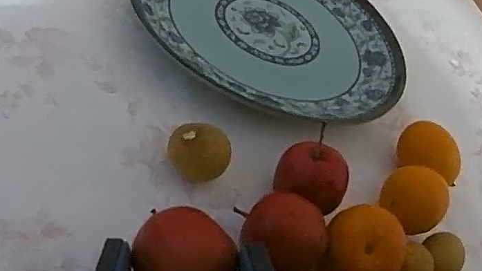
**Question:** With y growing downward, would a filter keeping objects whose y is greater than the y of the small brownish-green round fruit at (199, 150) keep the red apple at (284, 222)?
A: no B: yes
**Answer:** B

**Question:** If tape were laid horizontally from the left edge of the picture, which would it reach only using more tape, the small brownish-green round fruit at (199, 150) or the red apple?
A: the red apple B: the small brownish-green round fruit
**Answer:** A

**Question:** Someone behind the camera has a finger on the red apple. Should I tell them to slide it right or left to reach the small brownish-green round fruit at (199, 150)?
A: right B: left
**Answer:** B

